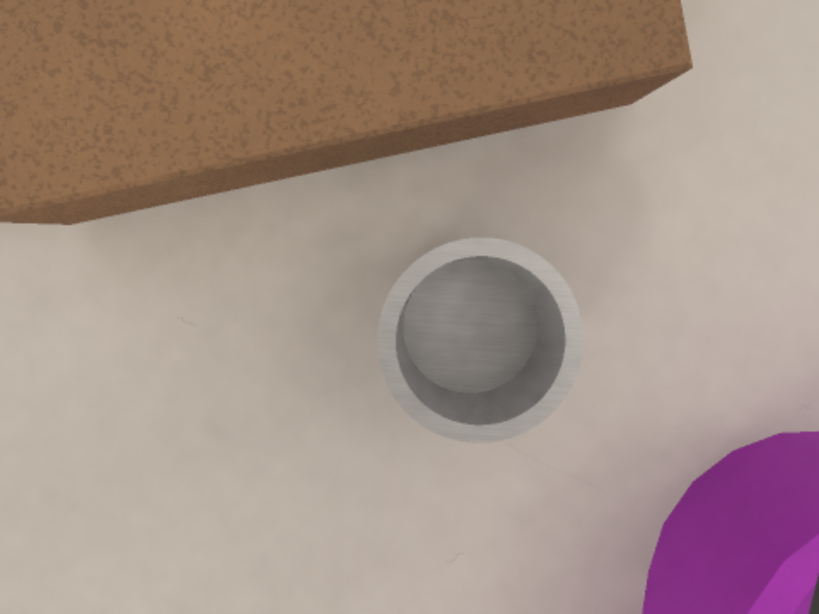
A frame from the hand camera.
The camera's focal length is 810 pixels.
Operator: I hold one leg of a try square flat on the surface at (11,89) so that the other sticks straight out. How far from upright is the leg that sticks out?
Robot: 0 degrees
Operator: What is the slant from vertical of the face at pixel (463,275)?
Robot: 90 degrees
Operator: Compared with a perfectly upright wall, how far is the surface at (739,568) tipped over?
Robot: 0 degrees
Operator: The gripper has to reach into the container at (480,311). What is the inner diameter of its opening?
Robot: 0.029 m
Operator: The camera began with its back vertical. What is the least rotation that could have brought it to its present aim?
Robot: 85 degrees
